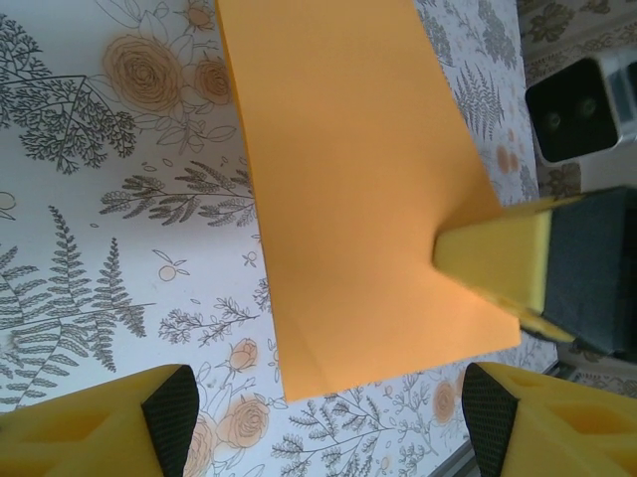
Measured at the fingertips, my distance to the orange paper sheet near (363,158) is 8.3 cm.
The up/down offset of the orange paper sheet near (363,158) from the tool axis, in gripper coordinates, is 3.6 cm up.
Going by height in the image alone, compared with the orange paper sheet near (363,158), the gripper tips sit lower.
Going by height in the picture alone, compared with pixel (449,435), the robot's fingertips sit higher.
